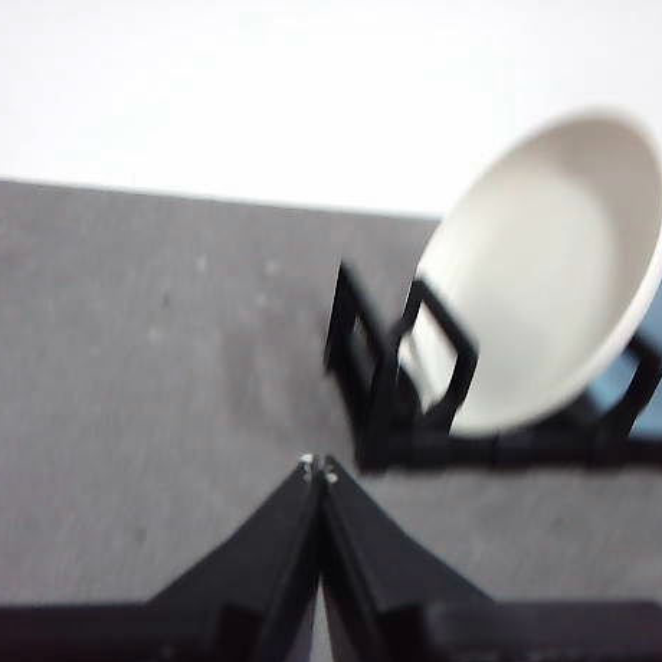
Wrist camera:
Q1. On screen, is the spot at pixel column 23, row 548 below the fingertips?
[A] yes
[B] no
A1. A

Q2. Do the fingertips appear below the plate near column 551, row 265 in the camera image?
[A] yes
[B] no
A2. A

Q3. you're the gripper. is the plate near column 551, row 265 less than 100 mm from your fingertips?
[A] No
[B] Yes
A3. A

